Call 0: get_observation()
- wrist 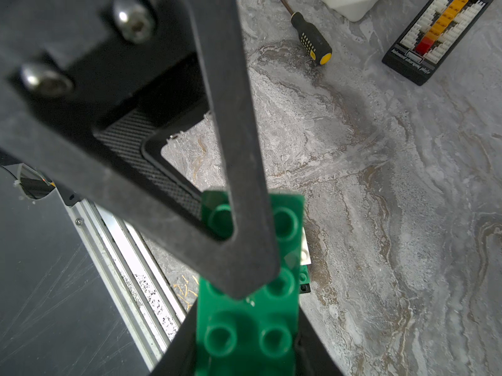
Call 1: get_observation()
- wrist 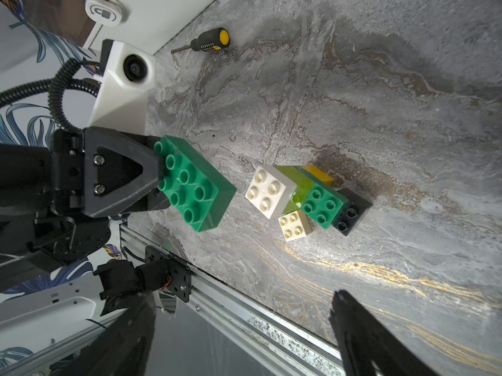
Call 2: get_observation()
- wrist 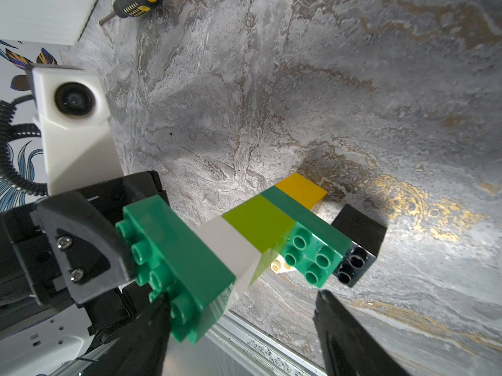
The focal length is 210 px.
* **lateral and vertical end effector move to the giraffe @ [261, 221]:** right 8 mm, then up 14 mm
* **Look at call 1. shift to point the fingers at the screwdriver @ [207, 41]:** left 67 mm, then up 129 mm
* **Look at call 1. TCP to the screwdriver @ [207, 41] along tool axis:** 343 mm
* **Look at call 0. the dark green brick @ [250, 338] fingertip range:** 31 mm
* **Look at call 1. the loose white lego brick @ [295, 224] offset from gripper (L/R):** right 60 mm
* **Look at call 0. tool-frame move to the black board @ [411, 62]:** right 232 mm, then up 99 mm, then forward 279 mm
